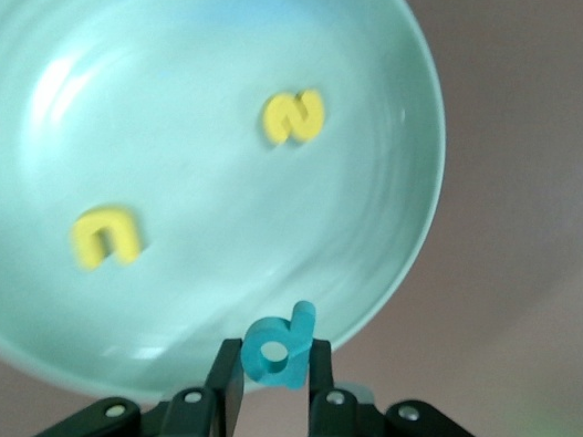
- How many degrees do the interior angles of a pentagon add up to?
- The interior angles of a pentagon add up to 540 degrees.
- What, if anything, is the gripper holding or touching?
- The gripper is holding a blue letter-shaped piece between its black fingers.
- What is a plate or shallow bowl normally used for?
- It is normally used for holding or serving food.
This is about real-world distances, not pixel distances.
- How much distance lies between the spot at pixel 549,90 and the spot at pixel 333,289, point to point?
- 14.9 cm
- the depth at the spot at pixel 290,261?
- 20.6 cm
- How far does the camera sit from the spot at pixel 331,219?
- 20.2 cm
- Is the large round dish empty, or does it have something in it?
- It has something in it
